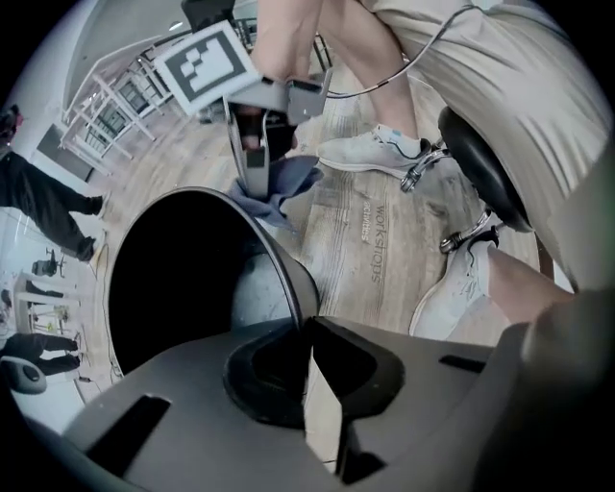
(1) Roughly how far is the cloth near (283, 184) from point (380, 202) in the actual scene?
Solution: 27.9 cm
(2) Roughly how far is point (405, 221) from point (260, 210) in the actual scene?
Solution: 35.1 cm
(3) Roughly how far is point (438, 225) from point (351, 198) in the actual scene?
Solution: 26.3 cm
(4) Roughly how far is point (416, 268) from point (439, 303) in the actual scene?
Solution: 9.6 cm
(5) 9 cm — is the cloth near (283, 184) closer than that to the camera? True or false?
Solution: False
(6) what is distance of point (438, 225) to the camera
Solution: 32.5 cm
